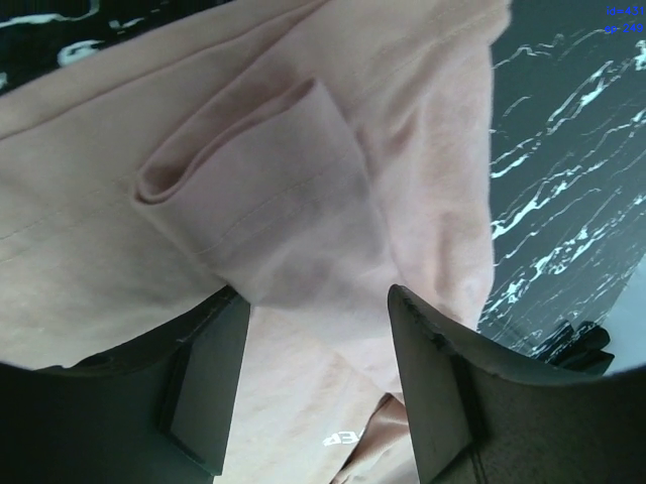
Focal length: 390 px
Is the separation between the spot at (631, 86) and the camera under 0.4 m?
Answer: yes
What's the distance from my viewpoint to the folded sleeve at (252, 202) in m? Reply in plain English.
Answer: Estimated at 0.108 m.
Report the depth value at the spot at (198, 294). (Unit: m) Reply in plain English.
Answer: It's roughly 0.144 m from the lens.
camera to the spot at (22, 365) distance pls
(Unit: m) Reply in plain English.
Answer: Depth: 0.121 m.
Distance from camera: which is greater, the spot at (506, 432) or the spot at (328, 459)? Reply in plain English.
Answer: The spot at (328, 459) is further.
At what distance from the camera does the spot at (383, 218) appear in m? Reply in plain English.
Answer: 0.150 m or so.
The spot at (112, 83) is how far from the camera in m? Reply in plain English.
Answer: That's 0.092 m.
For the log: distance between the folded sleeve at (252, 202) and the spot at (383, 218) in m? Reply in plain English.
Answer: Best guess: 0.059 m.
